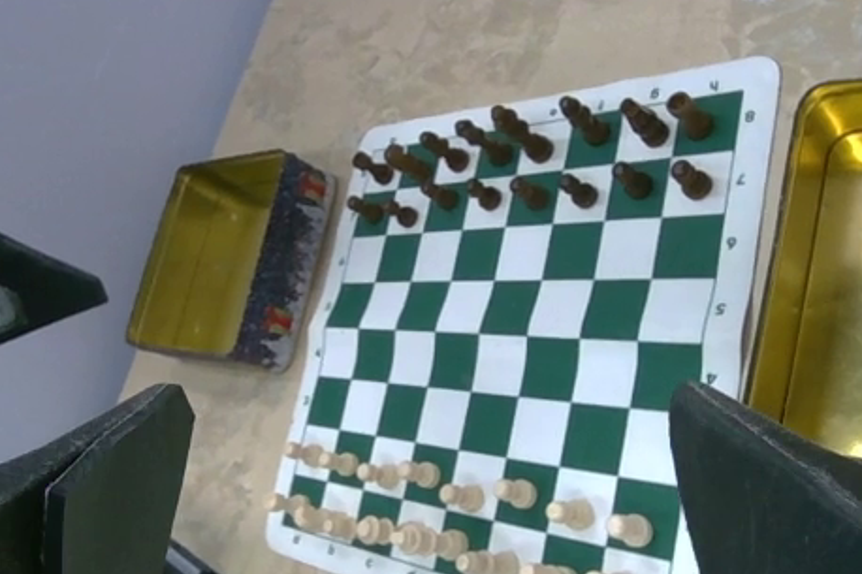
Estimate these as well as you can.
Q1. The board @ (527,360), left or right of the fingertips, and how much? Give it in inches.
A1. right: 2.2 in

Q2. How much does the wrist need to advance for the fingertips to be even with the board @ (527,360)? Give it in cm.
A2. 20.6 cm

